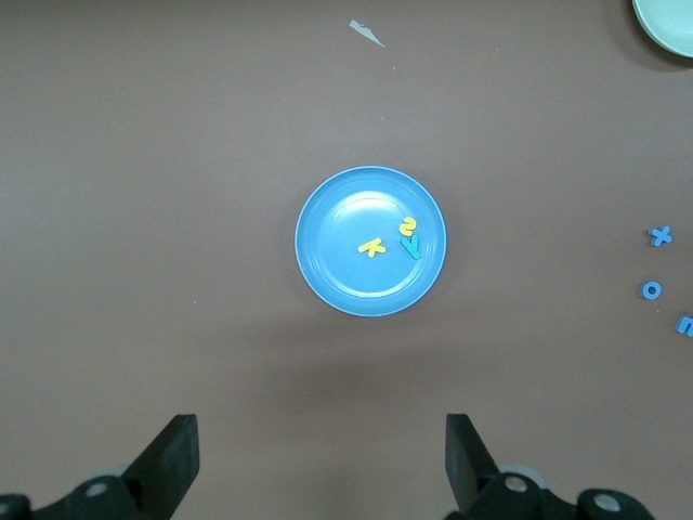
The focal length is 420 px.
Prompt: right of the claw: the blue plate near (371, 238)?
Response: Yes

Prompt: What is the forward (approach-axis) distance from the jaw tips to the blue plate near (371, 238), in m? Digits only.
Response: 0.407

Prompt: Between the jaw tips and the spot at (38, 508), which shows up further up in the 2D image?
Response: The jaw tips

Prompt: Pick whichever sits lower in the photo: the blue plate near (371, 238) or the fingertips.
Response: The fingertips

